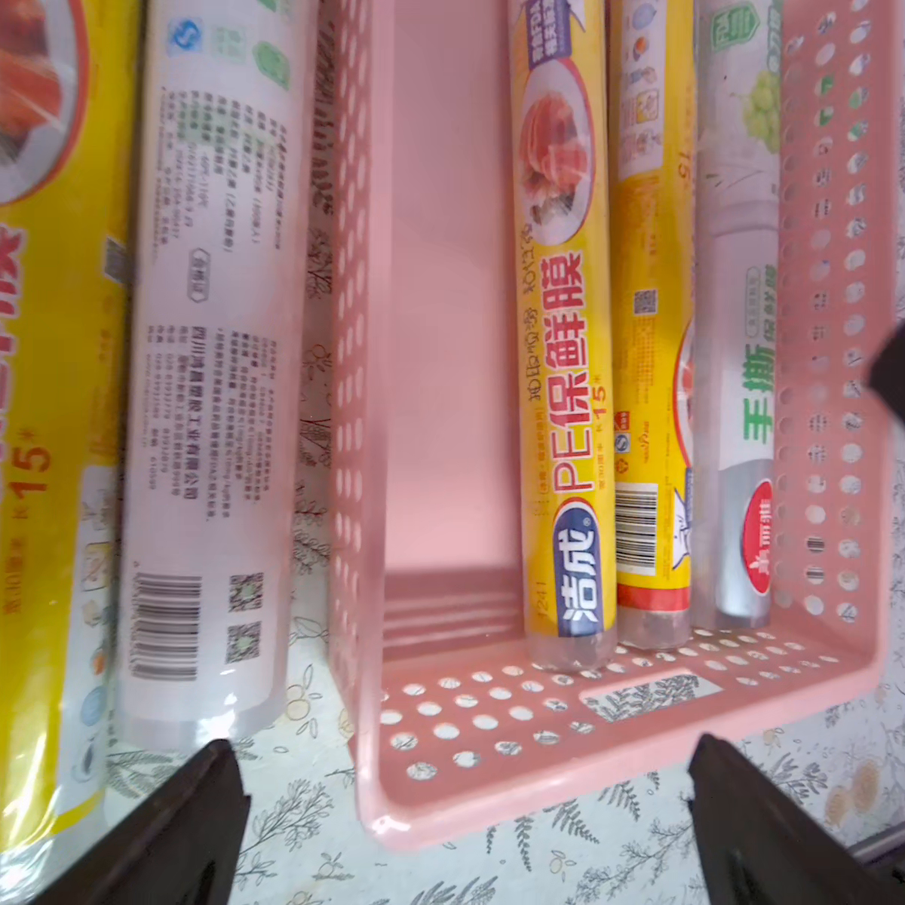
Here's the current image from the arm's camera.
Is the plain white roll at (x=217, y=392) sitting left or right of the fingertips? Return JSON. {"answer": "left"}
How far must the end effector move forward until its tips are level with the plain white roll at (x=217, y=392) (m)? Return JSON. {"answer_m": 0.076}
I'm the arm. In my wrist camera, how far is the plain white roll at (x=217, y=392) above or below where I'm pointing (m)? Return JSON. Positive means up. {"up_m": 0.040}
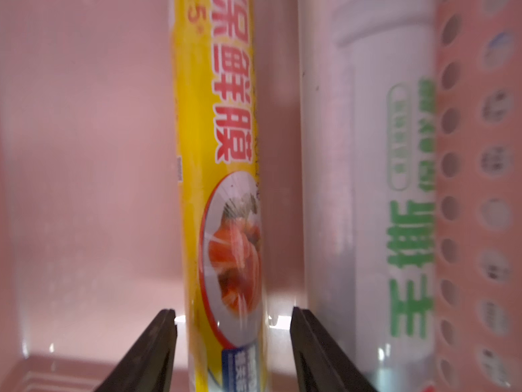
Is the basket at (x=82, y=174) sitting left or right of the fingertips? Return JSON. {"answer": "left"}
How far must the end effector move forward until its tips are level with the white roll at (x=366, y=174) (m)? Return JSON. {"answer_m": 0.011}
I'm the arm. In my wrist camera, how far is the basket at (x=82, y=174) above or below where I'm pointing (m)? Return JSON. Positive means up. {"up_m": 0.036}
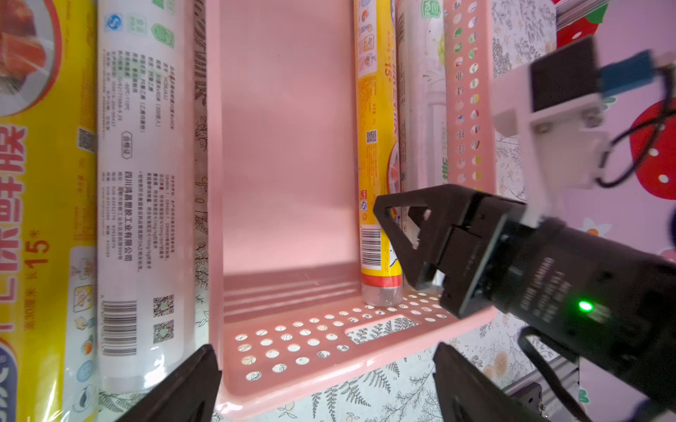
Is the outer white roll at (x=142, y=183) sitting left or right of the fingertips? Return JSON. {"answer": "left"}
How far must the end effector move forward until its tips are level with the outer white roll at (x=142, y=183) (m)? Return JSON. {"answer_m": 0.062}
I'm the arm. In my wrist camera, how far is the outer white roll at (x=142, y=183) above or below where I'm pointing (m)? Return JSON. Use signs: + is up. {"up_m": 0.045}
